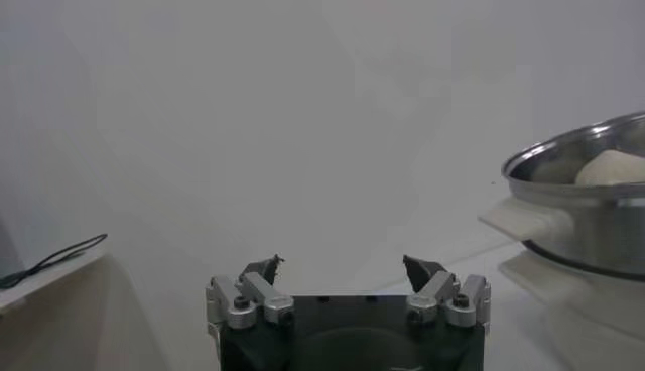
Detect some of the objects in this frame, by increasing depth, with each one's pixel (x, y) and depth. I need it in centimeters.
1. metal steamer pot: [597, 229]; 25.2 cm
2. black cable: [73, 251]; 65.8 cm

